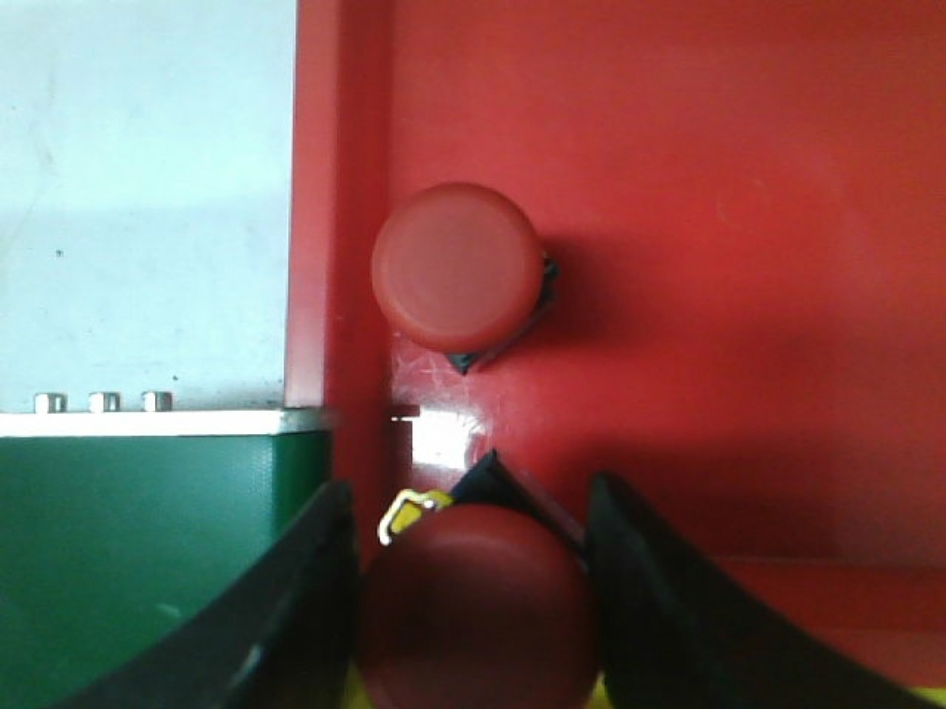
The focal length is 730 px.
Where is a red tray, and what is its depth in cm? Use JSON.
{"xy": [725, 169], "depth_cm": 23.5}
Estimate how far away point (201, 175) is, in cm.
25.7
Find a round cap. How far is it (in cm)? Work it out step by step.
Location: (458, 265)
Endpoints: (373, 268), (543, 268)
Size in the image = 543 - 373 = 170 px
Real size ≈ 3.9 cm
Distance = focal length * real size / size in the image = 730 * 3.9 / 170 = 16.7 cm
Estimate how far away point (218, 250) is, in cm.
25.1
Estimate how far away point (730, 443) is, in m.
0.22
